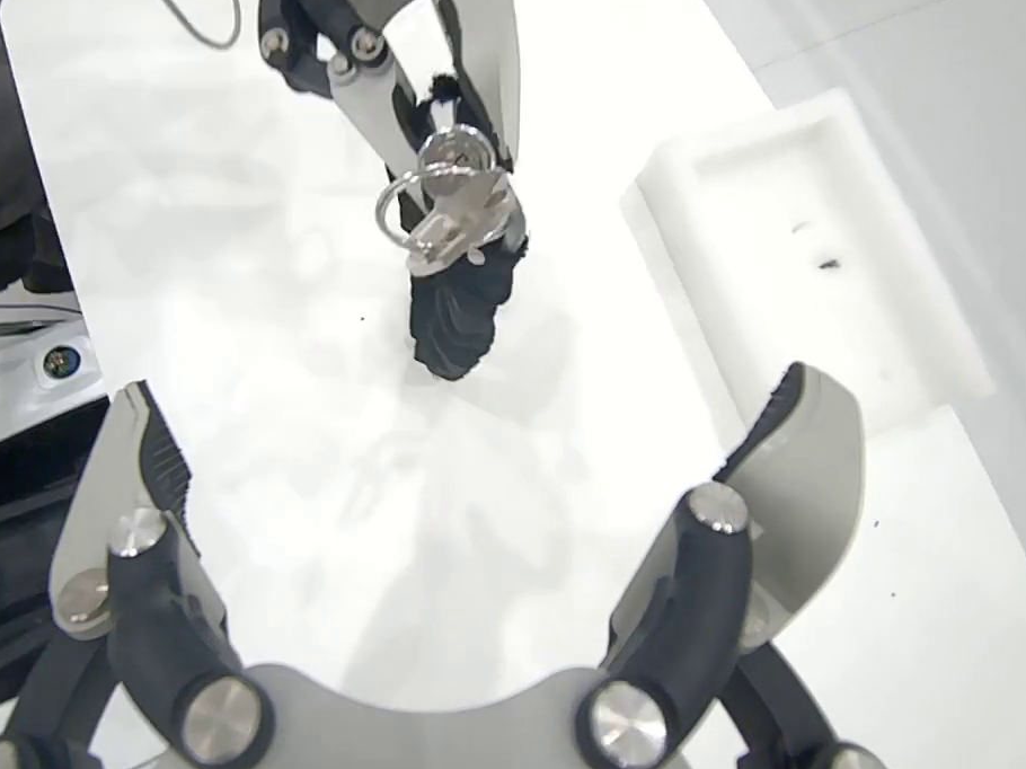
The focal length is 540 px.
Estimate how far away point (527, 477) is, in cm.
40.1
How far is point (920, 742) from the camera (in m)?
0.35
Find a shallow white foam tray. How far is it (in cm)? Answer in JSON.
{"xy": [794, 252], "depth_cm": 41.5}
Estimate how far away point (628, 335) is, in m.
0.42
